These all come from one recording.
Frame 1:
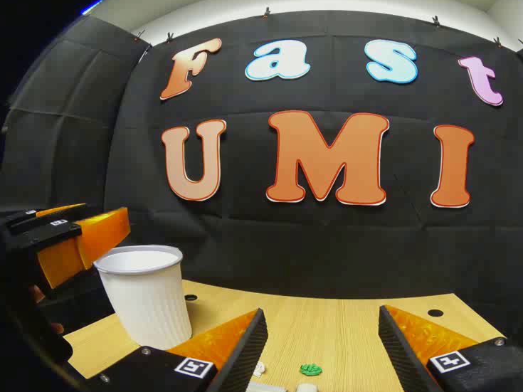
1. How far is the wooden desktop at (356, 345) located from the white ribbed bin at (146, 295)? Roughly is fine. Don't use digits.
nineteen inches
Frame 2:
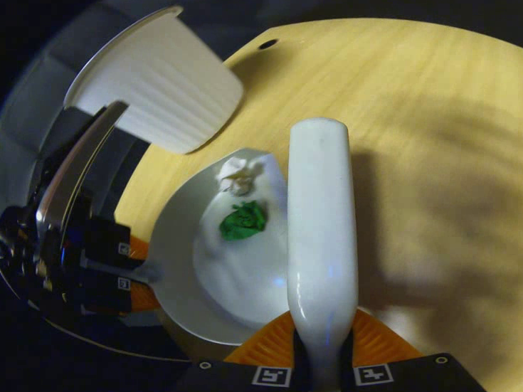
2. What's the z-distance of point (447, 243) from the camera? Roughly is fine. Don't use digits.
five inches
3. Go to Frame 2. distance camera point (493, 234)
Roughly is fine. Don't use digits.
four inches
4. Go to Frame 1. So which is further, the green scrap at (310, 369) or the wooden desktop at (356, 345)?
the wooden desktop
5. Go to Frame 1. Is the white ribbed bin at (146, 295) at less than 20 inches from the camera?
yes
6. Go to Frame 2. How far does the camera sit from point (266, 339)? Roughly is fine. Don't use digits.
four inches
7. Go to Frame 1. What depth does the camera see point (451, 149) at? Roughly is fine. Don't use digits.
twenty inches
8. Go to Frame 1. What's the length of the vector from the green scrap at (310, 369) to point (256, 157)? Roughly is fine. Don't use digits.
twenty-six inches
